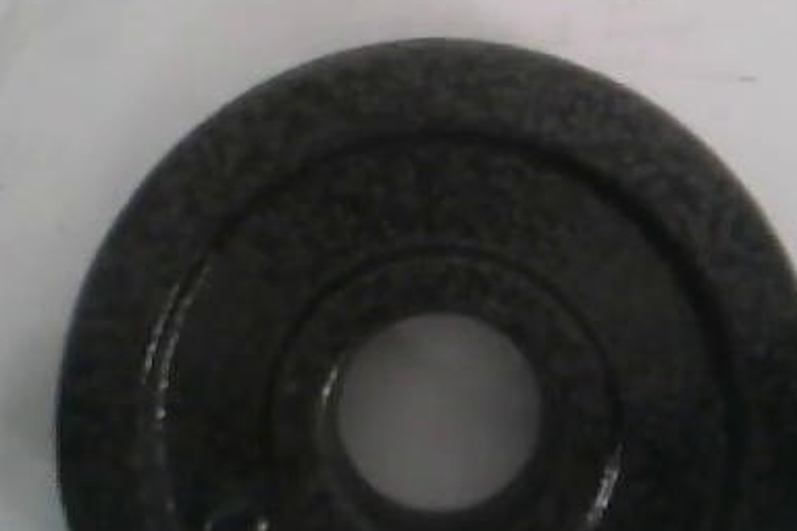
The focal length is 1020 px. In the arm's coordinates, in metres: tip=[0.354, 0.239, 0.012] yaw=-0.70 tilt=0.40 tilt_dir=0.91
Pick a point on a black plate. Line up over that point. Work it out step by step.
Black plate: at (444, 386)
Going straight down, the gripper lands at: (404, 396)
Offset right in the image ≈ 0.004 m
Offset up in the image ≈ 0.001 m
Image right, in the arm's axes = (cos(yaw), sin(yaw)) = (cos(-0.70), sin(-0.70)) = (0.765, -0.644)
Image up, in the arm's axes = (-sin(yaw), cos(yaw)) = (0.644, 0.765)
Move = offset right × image right + offset up × image up = 0.004 × (0.765, -0.644) + 0.001 × (0.644, 0.765) = (0.004, -0.002) m
New position = tip + move = (0.354, 0.239) + (0.004, -0.002) = (0.358, 0.237) m
Length of the move = √(0.004² + (-0.002)²) = 0.004 m
Already lined up (within 0.02 m)? 0.004 < 0.02, so yes
